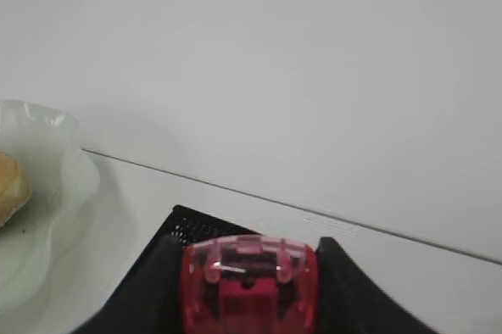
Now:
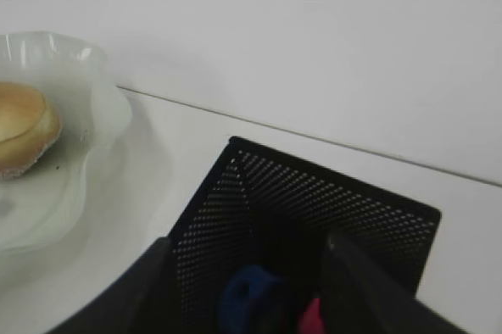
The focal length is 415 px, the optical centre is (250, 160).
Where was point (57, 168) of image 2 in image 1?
[23, 232]
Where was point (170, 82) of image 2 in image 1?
[140, 147]
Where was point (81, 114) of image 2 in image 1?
[51, 178]
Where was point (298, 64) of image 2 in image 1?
[259, 132]
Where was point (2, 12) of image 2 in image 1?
out of view
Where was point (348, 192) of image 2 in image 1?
moved
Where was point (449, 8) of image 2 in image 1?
[392, 85]
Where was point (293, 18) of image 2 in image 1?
[256, 90]
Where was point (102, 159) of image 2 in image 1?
[68, 223]
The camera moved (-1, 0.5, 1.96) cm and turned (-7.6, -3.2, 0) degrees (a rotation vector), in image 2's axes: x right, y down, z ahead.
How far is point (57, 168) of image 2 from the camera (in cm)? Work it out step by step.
In image 1: (23, 232)
Lens distortion: small
Corrected for the turn = (23, 232) rotated by (7.6, 3.2, 0) degrees = (55, 175)
Disparity in y = 175 - 168 = 7 px, too small to triangulate
Depth by eye ~ 30.5 cm
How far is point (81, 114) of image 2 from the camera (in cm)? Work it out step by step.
In image 1: (51, 178)
Lens distortion: small
Corrected for the turn = (51, 178) rotated by (7.6, 3.2, 0) degrees = (78, 123)
Disparity in y = 123 - 114 = 9 px, too small to triangulate
Depth by eye ~ 31.5 cm
